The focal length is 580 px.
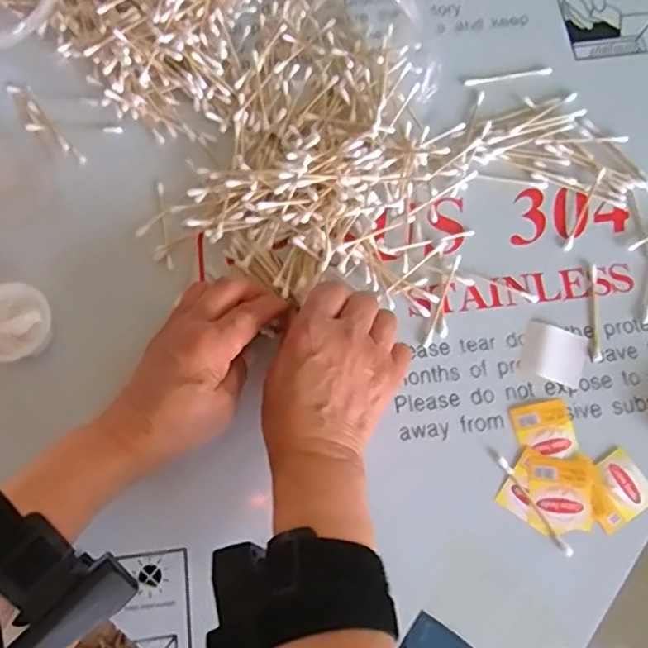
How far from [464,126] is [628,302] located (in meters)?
0.180

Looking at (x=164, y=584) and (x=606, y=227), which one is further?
(x=606, y=227)

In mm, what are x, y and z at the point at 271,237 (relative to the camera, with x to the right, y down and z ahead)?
(-38, -63, 425)

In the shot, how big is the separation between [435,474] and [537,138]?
27.1cm

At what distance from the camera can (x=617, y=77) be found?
19.29 inches

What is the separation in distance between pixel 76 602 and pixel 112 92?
1.160 ft

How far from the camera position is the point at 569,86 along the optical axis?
48.4 cm

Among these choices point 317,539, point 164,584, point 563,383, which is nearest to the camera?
point 317,539

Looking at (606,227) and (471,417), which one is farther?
(606,227)

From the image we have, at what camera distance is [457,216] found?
44.7 cm

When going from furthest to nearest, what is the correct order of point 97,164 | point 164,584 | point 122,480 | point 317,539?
point 97,164 → point 164,584 → point 122,480 → point 317,539

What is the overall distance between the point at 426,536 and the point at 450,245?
0.677 ft

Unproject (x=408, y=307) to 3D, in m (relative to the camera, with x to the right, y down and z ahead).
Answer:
(0.061, -0.012, 0.424)

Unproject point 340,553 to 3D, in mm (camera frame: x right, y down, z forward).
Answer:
(8, 114, 290)

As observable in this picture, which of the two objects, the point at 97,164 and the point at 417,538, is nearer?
the point at 417,538

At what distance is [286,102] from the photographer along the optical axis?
0.462 m

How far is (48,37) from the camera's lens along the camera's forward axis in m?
0.473

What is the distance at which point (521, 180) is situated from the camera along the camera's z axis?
1.485 ft

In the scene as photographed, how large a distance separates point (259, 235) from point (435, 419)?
180mm

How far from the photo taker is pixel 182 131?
0.459 m

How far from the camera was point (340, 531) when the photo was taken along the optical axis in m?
0.296

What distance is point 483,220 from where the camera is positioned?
446mm

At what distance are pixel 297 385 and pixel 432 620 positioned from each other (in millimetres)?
171
